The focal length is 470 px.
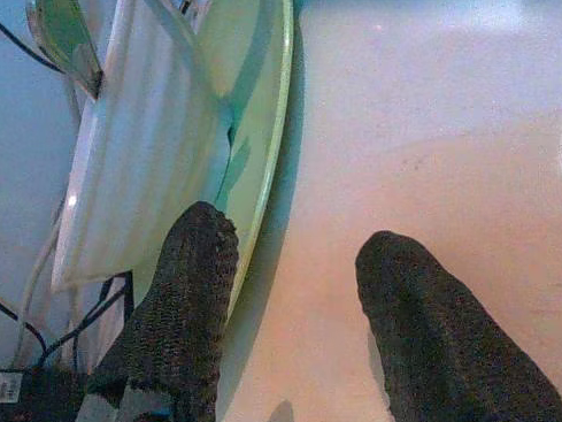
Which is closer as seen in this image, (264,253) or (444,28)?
(444,28)

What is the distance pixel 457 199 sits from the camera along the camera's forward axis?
104mm

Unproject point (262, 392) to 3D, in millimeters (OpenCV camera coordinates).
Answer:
(-6, 63, 159)

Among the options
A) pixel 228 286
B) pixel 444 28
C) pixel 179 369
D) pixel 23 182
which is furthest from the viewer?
pixel 23 182

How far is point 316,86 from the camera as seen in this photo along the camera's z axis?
16.7 cm

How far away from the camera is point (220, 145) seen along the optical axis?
0.225 m

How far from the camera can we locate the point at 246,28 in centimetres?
23.9

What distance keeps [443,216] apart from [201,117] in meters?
0.132

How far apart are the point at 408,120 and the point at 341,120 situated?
0.030m

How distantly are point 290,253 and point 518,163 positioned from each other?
84mm

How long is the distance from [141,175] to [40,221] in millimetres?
299

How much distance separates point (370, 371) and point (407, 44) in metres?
0.088

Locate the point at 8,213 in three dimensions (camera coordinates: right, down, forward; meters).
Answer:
(-0.253, 0.002, 0.419)

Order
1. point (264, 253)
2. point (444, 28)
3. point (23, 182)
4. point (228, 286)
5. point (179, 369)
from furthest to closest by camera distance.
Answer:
point (23, 182) > point (264, 253) > point (444, 28) > point (228, 286) > point (179, 369)

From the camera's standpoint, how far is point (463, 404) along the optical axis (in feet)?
0.214

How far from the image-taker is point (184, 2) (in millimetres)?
383

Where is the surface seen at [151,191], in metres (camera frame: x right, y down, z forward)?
(-0.055, -0.008, 0.196)

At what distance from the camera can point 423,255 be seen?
0.093 metres

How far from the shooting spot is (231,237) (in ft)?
0.330

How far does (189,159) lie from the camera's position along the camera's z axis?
208mm

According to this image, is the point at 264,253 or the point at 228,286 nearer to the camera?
the point at 228,286

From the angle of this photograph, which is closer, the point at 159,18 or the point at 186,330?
the point at 186,330

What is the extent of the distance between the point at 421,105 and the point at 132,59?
10.7 cm
